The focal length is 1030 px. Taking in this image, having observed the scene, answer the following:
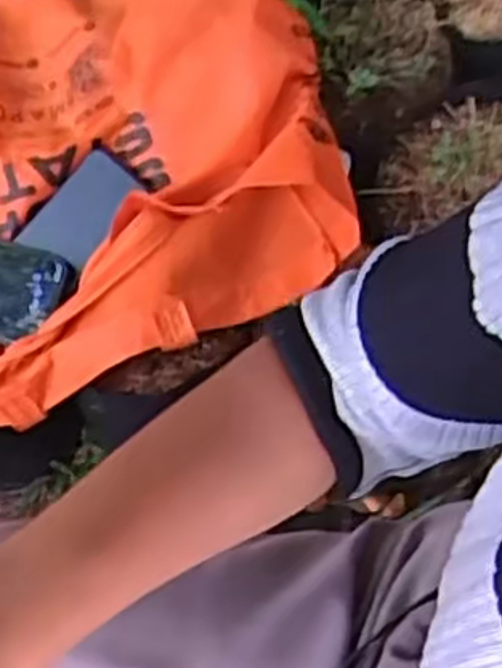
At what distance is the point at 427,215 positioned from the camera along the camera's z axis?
792 mm

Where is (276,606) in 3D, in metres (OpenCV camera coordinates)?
(0.013, 0.141, 0.519)

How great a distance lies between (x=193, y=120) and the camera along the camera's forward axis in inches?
30.67

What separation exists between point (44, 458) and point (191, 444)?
1.685 ft

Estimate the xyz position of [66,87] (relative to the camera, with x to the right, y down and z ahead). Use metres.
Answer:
(-0.141, -0.186, 0.805)

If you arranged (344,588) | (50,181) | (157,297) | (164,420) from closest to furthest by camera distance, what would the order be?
(164,420)
(344,588)
(157,297)
(50,181)

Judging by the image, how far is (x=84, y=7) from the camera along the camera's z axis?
2.699 ft

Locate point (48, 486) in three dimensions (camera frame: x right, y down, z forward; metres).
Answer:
(-0.179, 0.134, 0.891)

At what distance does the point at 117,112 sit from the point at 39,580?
20.97 inches

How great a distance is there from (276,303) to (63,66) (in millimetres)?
261

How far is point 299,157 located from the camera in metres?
0.72

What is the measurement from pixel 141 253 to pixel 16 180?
0.13 meters

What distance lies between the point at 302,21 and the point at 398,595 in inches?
18.02

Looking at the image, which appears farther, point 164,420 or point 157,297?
point 157,297

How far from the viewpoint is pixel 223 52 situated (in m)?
0.78

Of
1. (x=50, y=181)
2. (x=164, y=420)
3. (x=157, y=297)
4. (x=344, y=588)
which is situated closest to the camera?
(x=164, y=420)

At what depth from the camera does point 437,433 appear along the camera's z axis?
0.41m

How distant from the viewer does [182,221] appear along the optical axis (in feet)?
2.43

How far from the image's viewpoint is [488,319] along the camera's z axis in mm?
349

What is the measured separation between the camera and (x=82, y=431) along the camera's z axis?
0.88 meters

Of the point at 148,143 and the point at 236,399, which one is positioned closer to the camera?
the point at 236,399

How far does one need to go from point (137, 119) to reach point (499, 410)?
0.47 metres
